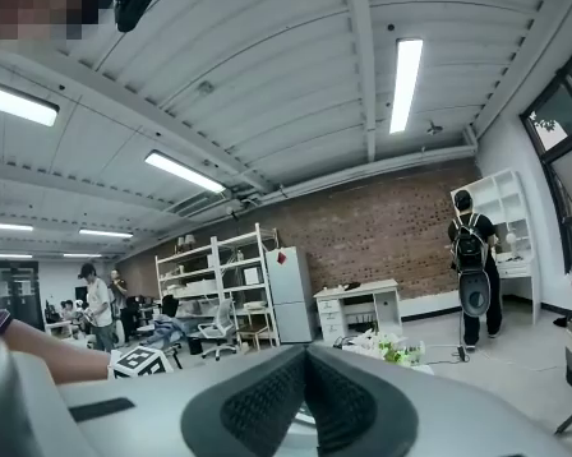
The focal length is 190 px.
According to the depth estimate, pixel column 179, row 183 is 3.17 m from the camera.
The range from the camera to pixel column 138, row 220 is 4.12 m.
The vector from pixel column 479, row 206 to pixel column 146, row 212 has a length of 6.13 m.
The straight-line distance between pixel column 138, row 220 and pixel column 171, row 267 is 1.40 m.
